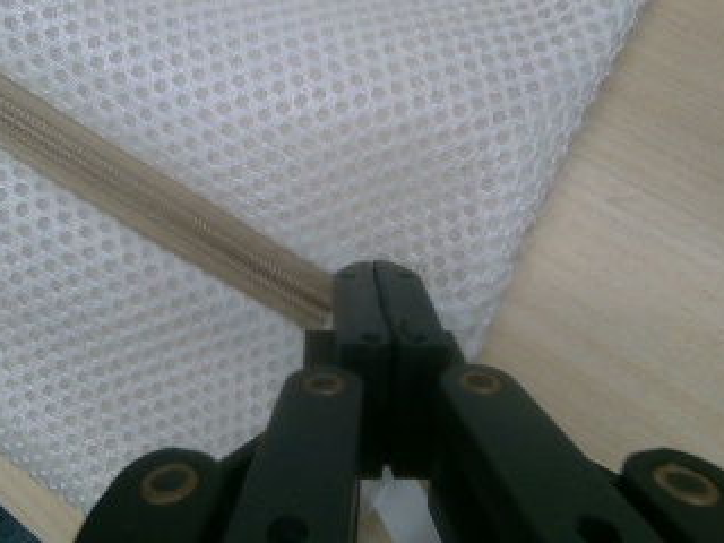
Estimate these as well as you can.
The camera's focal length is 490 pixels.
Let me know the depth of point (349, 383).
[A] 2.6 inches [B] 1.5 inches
A

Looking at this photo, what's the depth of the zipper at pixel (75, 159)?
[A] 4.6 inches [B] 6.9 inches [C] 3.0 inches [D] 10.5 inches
A

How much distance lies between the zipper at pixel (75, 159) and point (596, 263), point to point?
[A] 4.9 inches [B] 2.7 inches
A

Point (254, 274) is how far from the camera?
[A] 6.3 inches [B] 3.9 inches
B

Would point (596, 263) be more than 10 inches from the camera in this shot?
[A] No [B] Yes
A

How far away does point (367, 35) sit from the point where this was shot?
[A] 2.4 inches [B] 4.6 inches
B

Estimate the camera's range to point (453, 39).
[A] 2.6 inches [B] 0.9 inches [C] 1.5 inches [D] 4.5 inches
D

